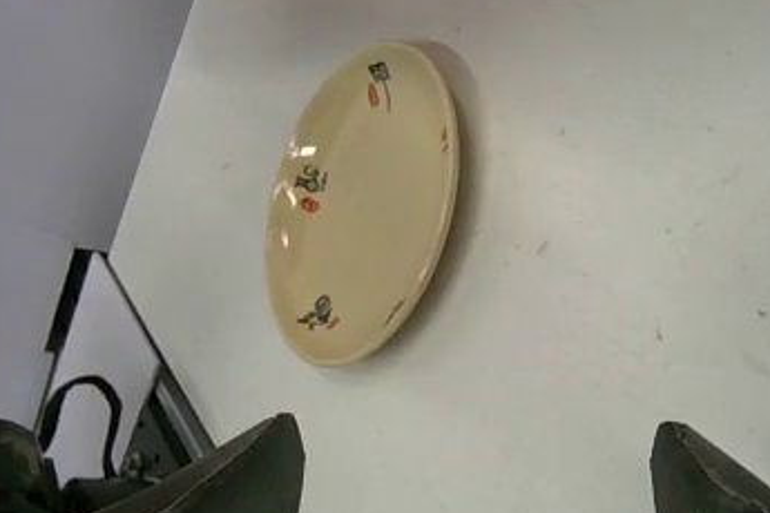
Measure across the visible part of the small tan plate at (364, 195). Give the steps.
Physical size ≈ 15.1 cm
Edges: (310, 362), (414, 48)
Apparent size = √((414 - 310)² + (362 - 48)²) = 331 px
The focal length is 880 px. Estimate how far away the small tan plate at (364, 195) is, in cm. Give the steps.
Depth = focal length × physical size / apparent size = 880 × 15.1 / 331 = 40.1 cm
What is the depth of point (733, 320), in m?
0.26
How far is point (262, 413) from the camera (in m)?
0.47
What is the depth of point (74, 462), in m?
0.69
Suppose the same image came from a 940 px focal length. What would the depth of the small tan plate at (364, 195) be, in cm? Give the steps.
Depth = focal length × physical size / apparent size = 940 × 15.1 / 331 = 42.9 cm
